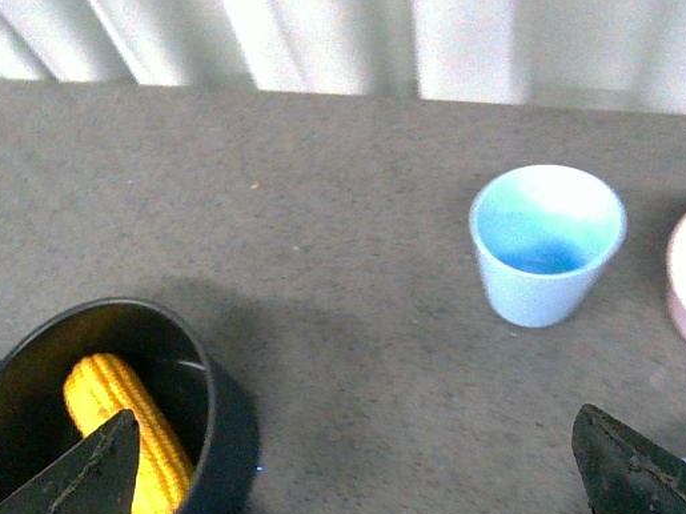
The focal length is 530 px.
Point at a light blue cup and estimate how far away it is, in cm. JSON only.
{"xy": [548, 224], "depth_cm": 32.3}
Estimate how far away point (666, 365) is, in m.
0.31
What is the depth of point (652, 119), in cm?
40.4
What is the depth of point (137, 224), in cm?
50.0
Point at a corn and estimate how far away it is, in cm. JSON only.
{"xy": [101, 386], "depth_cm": 35.5}
